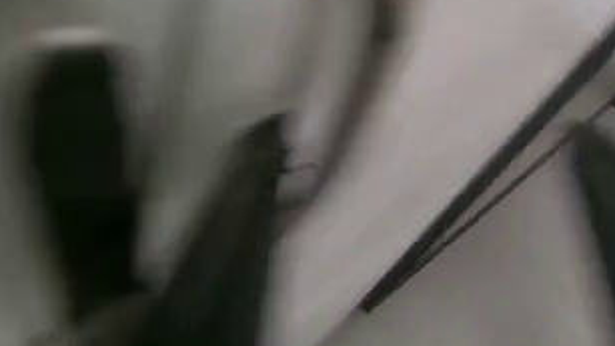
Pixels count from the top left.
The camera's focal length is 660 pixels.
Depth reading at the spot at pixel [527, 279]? That's 0.84m.
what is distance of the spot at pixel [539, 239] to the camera Estimated at 0.88m.
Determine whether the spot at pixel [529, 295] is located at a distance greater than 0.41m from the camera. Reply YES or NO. YES.
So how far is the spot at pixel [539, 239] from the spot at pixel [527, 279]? About 0.07m, straight-line.
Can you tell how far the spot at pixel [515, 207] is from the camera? It's 0.90m away.
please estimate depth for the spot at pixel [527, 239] Looks like 0.88m.
